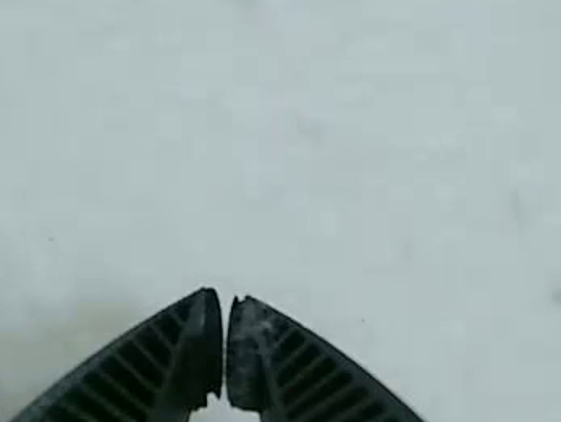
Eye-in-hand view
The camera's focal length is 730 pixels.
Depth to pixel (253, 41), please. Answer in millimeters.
around 157 millimeters
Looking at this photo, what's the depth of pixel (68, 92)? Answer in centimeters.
around 14.6 centimeters
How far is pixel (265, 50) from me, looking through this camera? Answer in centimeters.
around 15.8 centimeters
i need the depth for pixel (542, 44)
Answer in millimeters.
around 176 millimeters
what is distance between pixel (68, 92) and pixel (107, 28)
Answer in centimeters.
around 1.6 centimeters
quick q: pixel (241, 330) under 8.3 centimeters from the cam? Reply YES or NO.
NO
